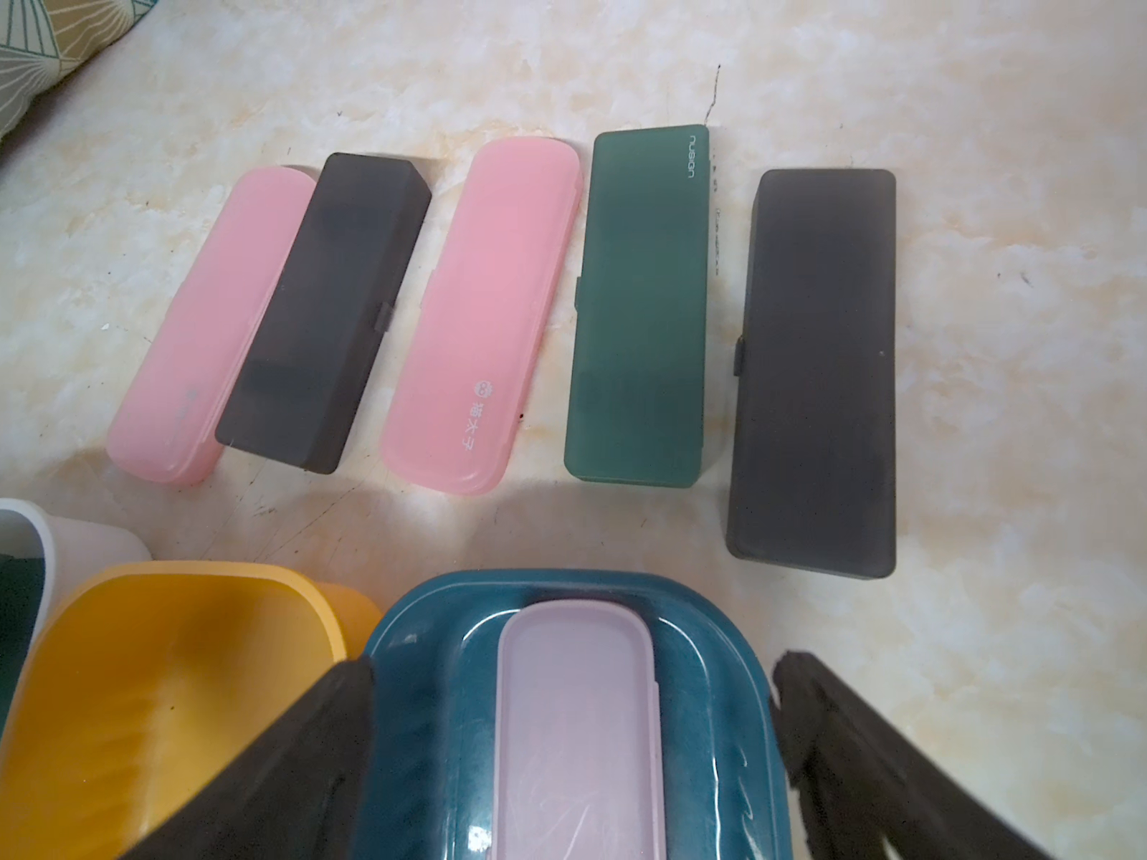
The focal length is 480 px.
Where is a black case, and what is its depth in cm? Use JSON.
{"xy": [307, 365], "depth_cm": 30.3}
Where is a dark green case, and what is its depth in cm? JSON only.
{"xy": [642, 284], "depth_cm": 27.5}
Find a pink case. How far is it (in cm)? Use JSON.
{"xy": [489, 294], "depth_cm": 30.1}
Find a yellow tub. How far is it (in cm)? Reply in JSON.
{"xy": [178, 652], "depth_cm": 28.4}
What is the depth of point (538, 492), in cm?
27.8
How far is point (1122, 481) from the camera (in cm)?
22.5
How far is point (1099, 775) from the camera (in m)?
0.200
